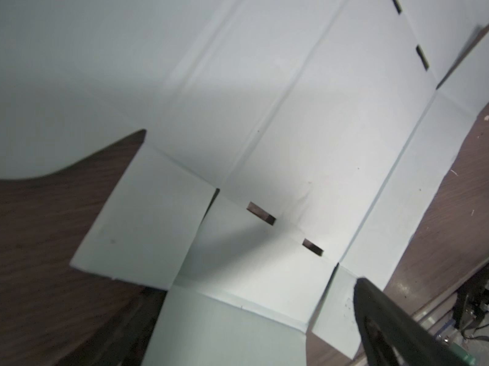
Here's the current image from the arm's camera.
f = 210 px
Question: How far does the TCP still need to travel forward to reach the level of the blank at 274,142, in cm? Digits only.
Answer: 4.1

